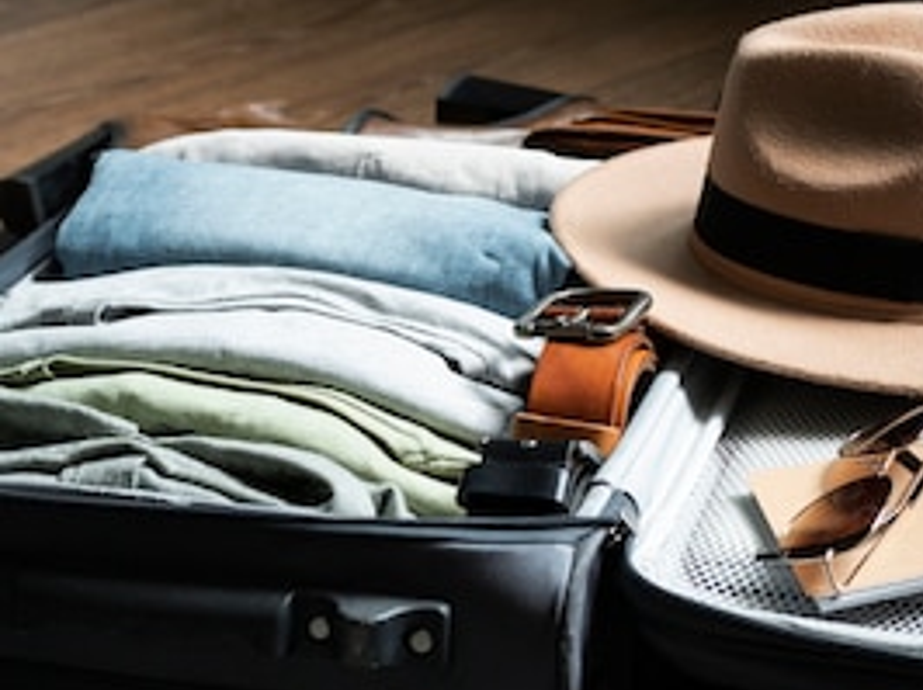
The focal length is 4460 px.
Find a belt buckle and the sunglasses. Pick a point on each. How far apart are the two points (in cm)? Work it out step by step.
Belt buckle: at (588, 317), depth: about 213.6 cm
Sunglasses: at (865, 490), depth: about 204.4 cm
Difference across the image: about 14.9 cm
Depth difference = 213.6 - 204.4 = 9.2 cm
Distance = sqrt(difference across the image^2 + depth difference^2) = sqrt(14.9^2 + 9.2^2) = 17.5 cm
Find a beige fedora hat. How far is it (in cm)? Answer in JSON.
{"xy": [907, 216], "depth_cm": 215.6}
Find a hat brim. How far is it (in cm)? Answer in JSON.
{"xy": [907, 355], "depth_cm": 214.4}
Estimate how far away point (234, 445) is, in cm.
209.0
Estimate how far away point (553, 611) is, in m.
1.974
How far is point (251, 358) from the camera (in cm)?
213.4
